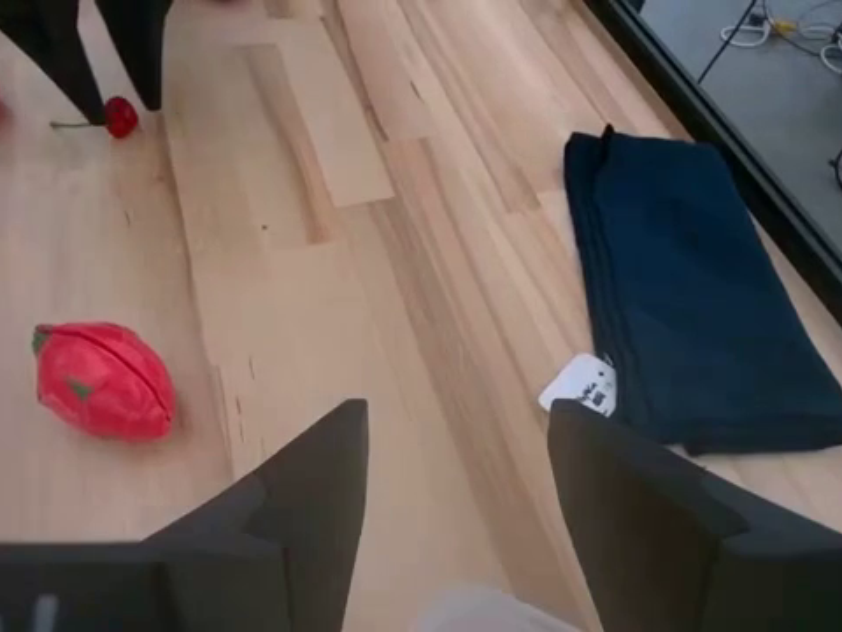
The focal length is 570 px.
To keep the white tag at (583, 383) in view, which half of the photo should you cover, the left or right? left
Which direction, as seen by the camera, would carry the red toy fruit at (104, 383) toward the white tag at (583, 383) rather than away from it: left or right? right
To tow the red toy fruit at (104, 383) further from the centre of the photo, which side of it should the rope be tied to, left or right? left
